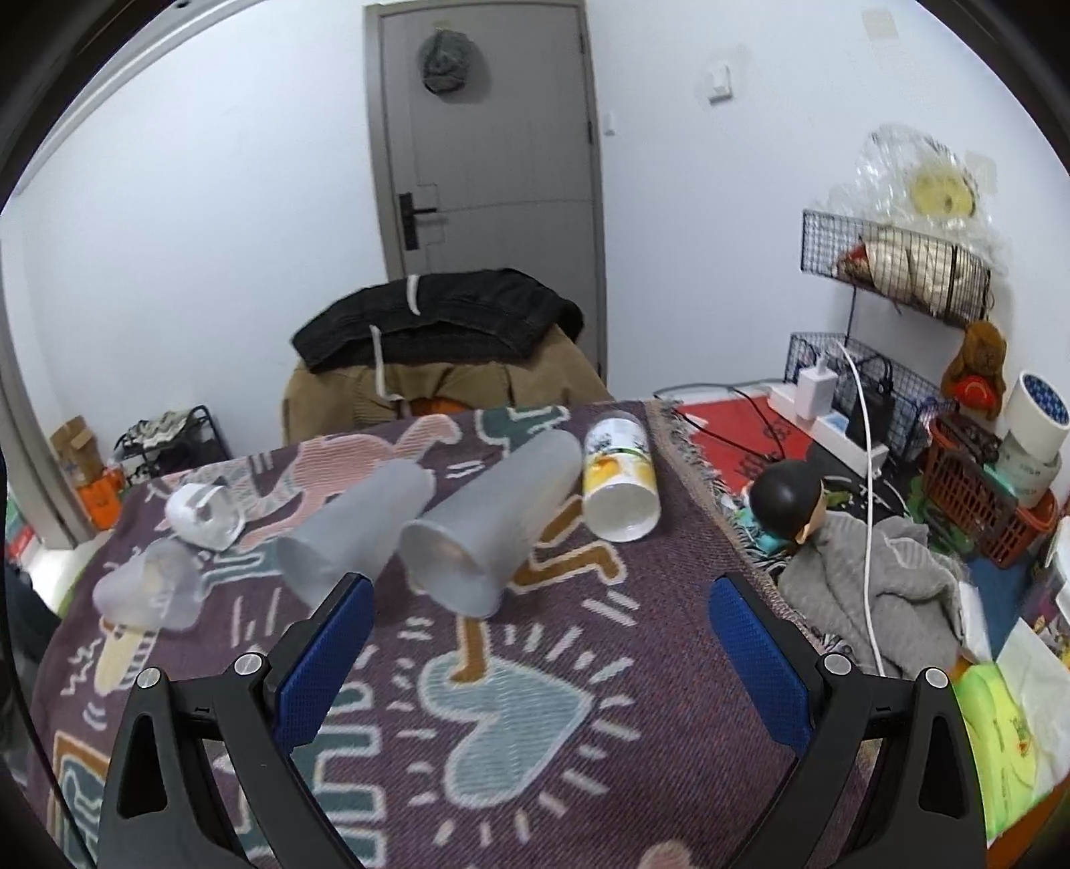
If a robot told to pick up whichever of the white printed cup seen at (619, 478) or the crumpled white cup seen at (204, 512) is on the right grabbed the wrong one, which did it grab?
the crumpled white cup

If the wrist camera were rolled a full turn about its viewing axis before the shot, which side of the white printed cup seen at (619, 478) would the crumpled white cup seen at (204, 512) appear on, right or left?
left

